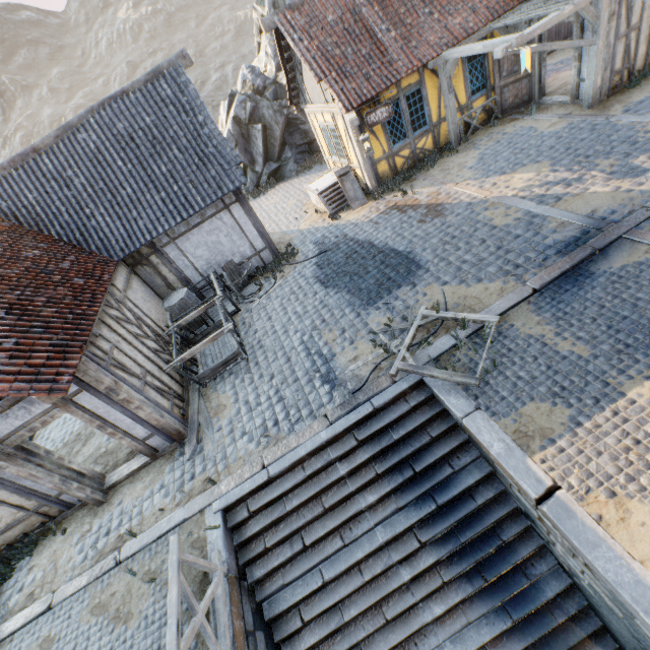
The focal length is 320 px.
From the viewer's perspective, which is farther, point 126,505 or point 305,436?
point 126,505

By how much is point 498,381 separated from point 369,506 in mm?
3056

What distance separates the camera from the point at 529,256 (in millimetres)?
6867

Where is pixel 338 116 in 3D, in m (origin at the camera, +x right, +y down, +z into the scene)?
(0.46, -6.97, 10.86)

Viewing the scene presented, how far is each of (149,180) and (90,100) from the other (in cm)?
7062

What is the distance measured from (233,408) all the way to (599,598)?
6.75m

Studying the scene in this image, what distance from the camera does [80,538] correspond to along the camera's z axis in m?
6.72

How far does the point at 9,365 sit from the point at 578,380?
8.56 m

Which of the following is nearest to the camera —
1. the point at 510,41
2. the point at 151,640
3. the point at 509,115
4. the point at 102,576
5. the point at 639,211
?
the point at 151,640

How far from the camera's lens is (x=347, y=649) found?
520 cm

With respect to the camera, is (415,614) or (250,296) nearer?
(415,614)

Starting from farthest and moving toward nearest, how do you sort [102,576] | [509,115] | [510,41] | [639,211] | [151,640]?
[509,115], [510,41], [639,211], [102,576], [151,640]

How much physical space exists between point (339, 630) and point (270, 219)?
45.7 ft

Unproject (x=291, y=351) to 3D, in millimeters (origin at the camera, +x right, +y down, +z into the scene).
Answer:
(-809, 659, 7961)

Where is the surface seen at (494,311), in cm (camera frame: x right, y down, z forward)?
(324, -26, 622)

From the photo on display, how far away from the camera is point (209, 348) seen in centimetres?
938

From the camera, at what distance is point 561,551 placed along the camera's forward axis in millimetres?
4605

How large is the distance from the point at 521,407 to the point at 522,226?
471 cm

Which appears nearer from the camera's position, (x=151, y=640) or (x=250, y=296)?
(x=151, y=640)

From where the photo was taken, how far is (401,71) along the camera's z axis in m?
9.95

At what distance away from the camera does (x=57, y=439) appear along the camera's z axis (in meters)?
9.70

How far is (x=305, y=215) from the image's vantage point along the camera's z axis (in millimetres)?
13484

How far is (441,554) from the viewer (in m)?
5.28
